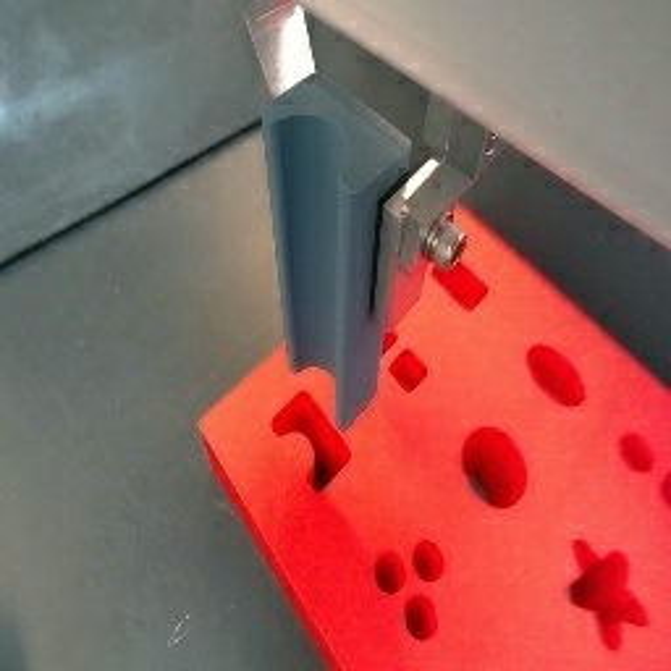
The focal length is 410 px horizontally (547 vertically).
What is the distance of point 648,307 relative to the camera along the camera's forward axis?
0.924ft

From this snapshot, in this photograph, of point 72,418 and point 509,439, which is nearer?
point 509,439

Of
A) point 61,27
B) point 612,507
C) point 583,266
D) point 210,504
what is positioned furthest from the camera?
point 61,27

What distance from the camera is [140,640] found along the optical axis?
0.222 meters

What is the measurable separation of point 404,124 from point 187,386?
0.266 m

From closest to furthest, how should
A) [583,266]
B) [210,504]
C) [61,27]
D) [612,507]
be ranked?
[612,507], [210,504], [583,266], [61,27]

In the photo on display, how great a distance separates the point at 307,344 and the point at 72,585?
0.183m

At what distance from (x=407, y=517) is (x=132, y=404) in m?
0.194

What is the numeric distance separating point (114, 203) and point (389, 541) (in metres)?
0.319

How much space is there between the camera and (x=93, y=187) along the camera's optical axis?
1.156 feet

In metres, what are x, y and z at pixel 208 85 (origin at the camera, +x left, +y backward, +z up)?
(0.117, -0.398, 0.184)

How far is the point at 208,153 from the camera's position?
1.327ft

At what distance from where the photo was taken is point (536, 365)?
26.9cm

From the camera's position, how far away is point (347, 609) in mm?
190

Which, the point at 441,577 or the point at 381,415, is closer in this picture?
the point at 441,577

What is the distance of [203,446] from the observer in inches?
10.72

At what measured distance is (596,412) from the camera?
24.4 centimetres

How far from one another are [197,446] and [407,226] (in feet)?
0.694

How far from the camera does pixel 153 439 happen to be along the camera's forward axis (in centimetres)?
27.3

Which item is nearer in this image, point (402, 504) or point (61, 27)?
point (402, 504)

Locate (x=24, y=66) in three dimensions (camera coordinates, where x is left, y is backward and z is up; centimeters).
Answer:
(24.3, -32.6, 16.2)

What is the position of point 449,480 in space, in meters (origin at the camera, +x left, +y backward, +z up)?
(-0.066, -0.221, -0.059)

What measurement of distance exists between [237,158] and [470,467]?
11.92 inches
